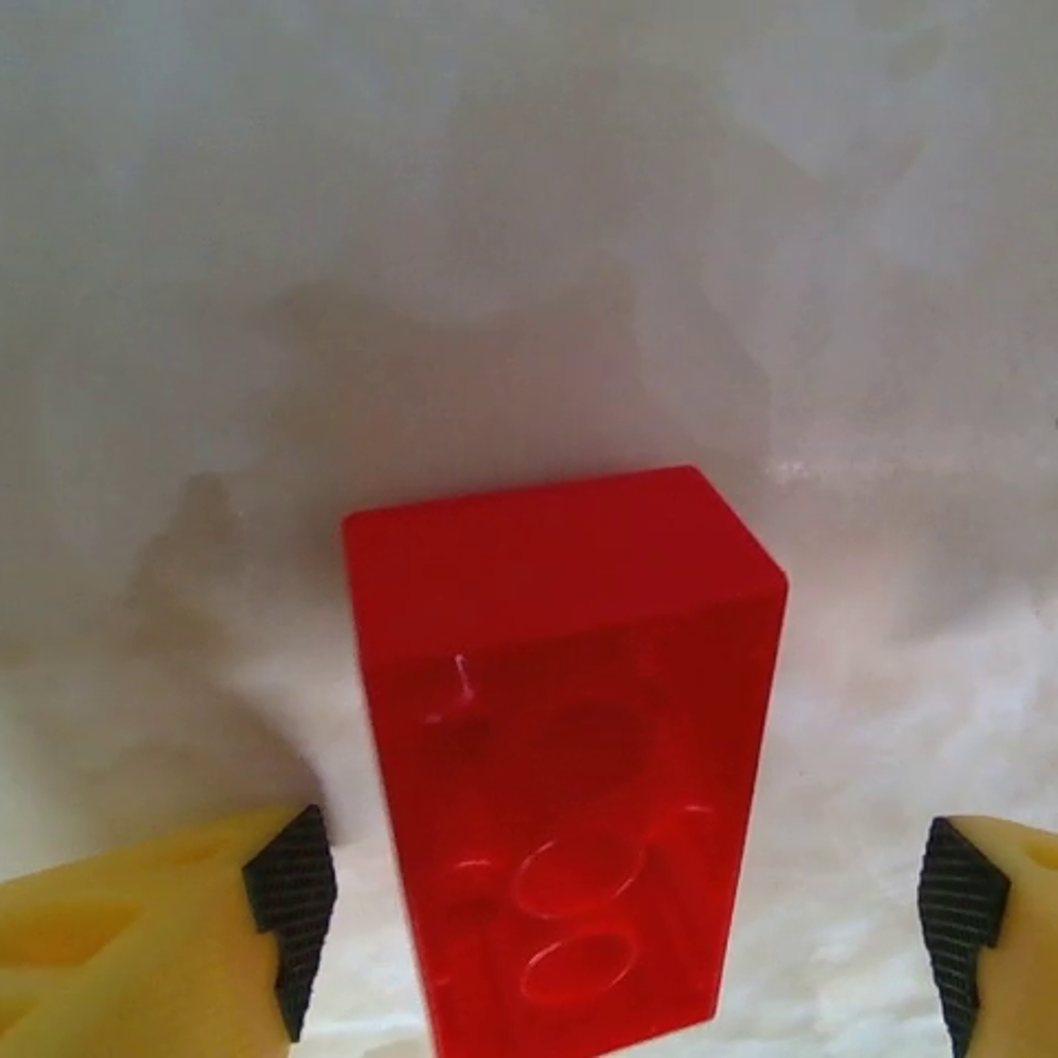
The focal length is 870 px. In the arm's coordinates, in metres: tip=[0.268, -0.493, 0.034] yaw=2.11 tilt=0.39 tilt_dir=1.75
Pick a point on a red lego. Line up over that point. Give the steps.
Red lego: at (565, 748)
Where the gripper would land: (627, 852)
Gap right in the image ~ -0.009 m
Gap up in the image ~ 0.028 m
Image right, in the arm's axes = (cos(yaw), sin(yaw)) = (cos(2.11), sin(2.11)) = (-0.513, 0.858)
Image up, in the arm's axes = (-sin(yaw), cos(yaw)) = (-0.858, -0.513)
Move = gap right * image right + gap up * image up = -0.009 * (-0.513, 0.858) + 0.028 * (-0.858, -0.513) = (-0.019, -0.022) m
Target = tip + move = (0.268, -0.493) + (-0.019, -0.022) = (0.249, -0.515) m
Distance to move = sqrt((-0.019)**2 + (-0.022)**2) = 0.029 m
Lined up before the move (within 0.02 m)? 0.029 >= 0.02, so no
